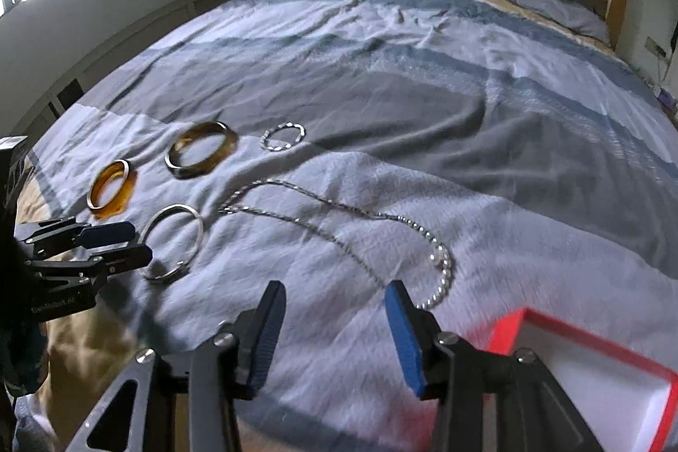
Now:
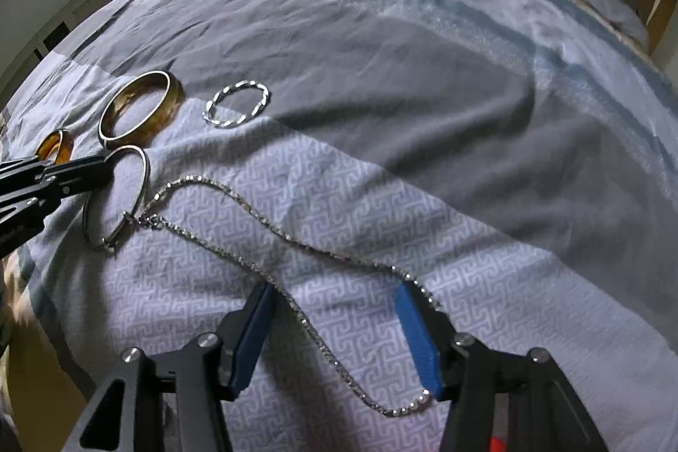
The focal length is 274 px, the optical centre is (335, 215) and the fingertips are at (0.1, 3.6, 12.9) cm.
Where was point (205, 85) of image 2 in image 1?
[255, 127]
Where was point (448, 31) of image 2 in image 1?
[417, 75]
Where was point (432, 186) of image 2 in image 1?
[415, 166]
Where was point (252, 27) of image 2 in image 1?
[280, 86]
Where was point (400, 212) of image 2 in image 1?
[397, 181]
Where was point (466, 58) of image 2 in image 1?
[431, 92]
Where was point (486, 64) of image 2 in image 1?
[446, 94]
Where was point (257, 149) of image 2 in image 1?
[304, 161]
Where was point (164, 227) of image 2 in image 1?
[240, 211]
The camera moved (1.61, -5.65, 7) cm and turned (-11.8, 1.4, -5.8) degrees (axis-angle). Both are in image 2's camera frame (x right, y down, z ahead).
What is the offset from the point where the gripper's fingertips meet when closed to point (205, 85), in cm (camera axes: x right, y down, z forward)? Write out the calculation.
In image 1: (255, 127)
Lens distortion: too large to triangulate
Depth by eye ≈ 15.6 cm
Right of the camera ≈ -8.9 cm
Down from the camera ≈ -8.9 cm
Offset = (right, down, depth) − fingertips = (-8.9, -8.9, 15.6) − (0.1, 3.6, 12.9) = (-9.0, -12.5, 2.7) cm
Is that point where the fingertips would close? no
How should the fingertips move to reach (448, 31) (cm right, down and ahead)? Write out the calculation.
In image 1: (417, 75)
Lens distortion: too large to triangulate
Depth by eye ≈ 18.2 cm
Right of the camera ≈ 9.7 cm
Down from the camera ≈ -15.8 cm
Offset = (right, down, depth) − fingertips = (9.7, -15.8, 18.2) − (0.1, 3.6, 12.9) = (9.6, -19.4, 5.3) cm
Is that point where the fingertips would close? no
